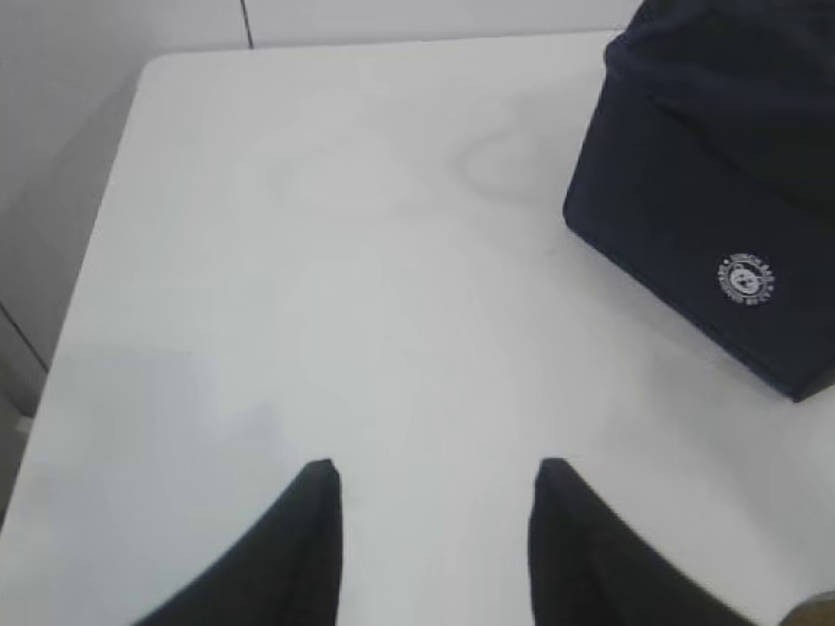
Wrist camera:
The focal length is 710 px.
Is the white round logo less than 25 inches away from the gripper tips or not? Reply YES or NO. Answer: YES.
